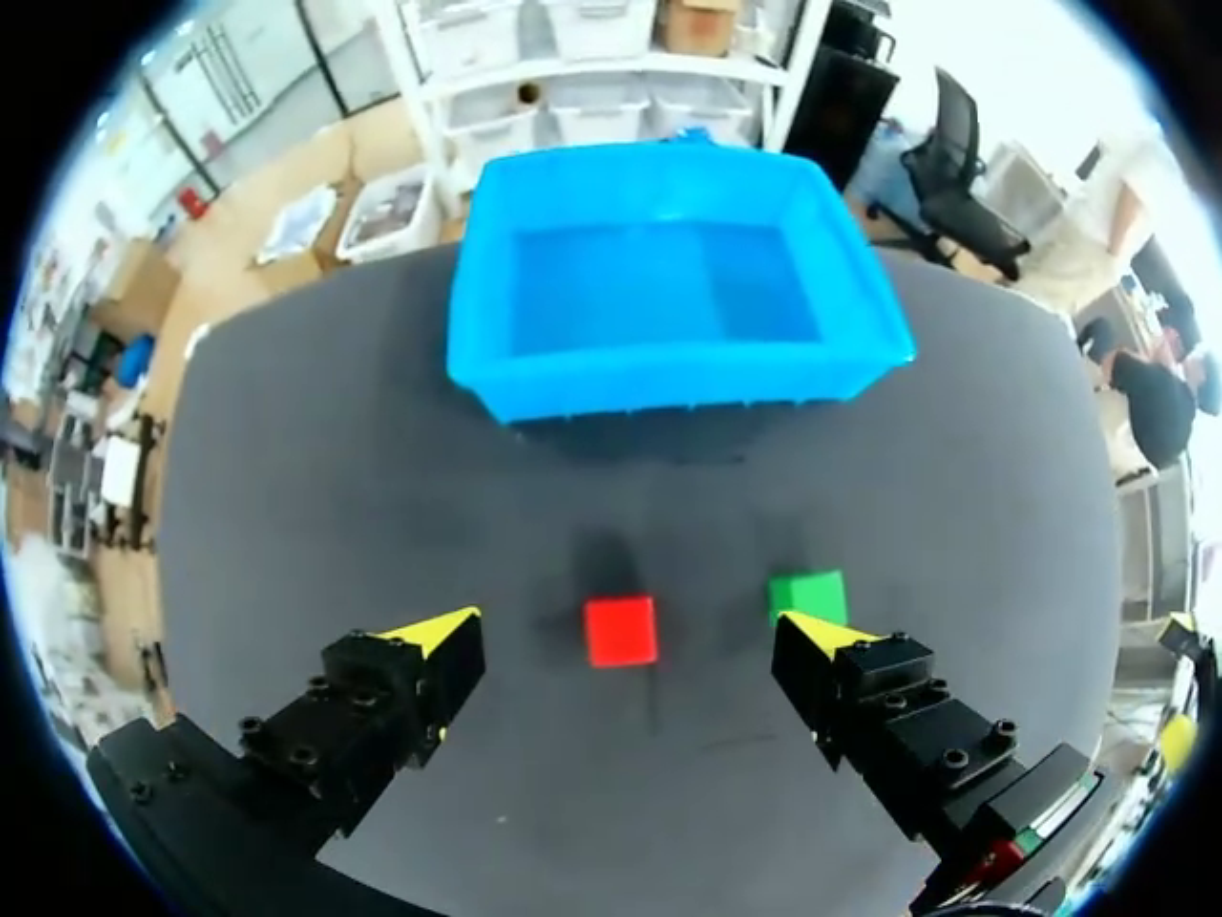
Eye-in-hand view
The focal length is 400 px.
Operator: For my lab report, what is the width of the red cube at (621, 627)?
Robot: approx. 3.2cm
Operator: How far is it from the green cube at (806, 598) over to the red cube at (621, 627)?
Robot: approx. 9.1cm
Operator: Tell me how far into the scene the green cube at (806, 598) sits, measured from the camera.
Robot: approx. 17.7cm
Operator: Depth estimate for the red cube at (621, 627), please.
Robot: approx. 17.2cm
